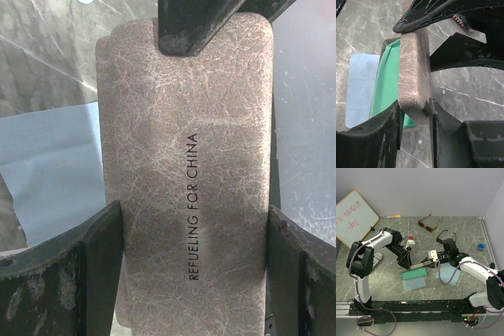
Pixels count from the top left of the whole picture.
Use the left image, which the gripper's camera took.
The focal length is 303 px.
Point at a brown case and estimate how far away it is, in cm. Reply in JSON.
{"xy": [188, 126], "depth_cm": 11.8}
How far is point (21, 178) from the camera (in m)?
0.201
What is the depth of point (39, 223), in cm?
20.7
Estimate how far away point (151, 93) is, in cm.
11.6
